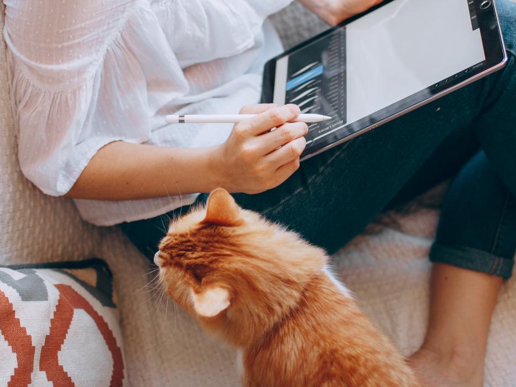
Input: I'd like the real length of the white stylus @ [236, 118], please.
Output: Approximately 17.4 cm
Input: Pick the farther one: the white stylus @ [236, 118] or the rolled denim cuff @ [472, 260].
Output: The rolled denim cuff
